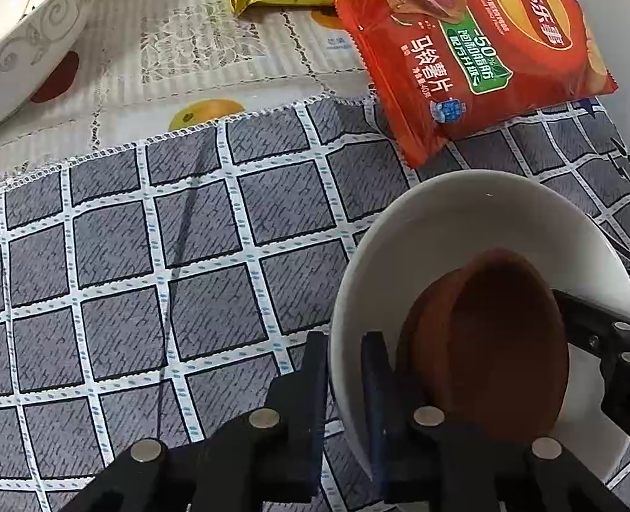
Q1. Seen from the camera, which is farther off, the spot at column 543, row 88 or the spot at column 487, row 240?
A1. the spot at column 543, row 88

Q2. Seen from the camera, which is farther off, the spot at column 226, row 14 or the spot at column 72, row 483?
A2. the spot at column 226, row 14

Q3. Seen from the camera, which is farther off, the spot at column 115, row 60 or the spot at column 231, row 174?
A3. the spot at column 115, row 60

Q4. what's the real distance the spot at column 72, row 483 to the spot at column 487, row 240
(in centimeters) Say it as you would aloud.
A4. twenty centimetres

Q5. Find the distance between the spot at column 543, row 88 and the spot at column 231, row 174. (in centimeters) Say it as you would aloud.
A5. seventeen centimetres

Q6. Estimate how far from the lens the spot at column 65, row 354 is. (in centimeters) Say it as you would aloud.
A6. fourteen centimetres

